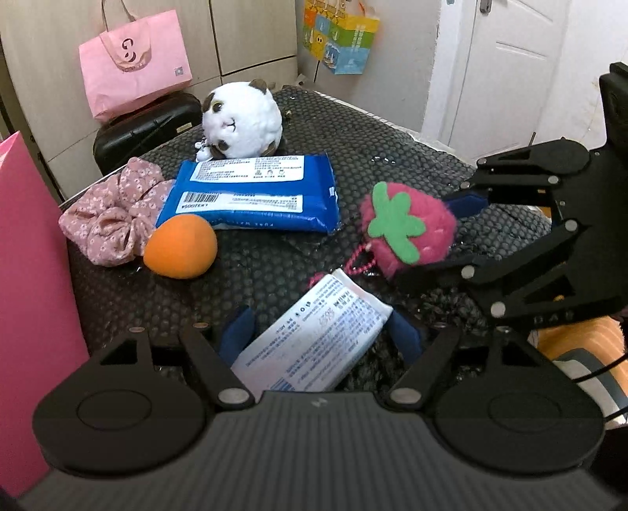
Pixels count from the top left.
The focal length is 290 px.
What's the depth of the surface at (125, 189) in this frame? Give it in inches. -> That's 7.6 in.
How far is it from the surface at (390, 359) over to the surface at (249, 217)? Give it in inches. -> Looks like 4.9 in.
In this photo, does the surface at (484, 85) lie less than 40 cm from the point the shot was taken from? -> Nope.
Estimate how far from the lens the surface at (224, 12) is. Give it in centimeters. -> The surface at (224, 12) sits about 72.9 cm away.
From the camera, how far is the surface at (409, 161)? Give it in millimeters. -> Around 262 mm.
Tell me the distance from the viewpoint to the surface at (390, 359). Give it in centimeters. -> The camera is 14.6 cm from the surface at (390, 359).
